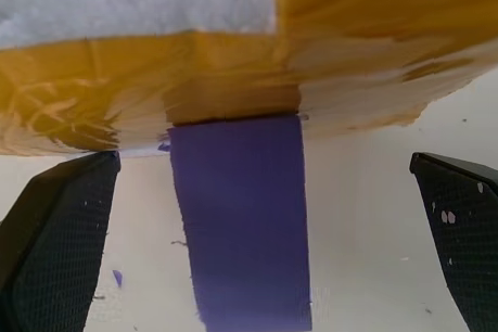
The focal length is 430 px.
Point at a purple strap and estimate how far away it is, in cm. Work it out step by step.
Location: (239, 174)
Endpoints: (186, 233), (305, 223)
Apparent size = √((305 - 186)² + (233 - 223)²) = 119 px
Real size ≈ 2.4 cm
Distance from the camera = focal length · real size / apparent size = 430 · 2.4 / 119 = 8.7 cm
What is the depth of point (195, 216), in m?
0.084
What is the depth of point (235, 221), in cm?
8.5
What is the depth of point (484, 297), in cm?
7.6
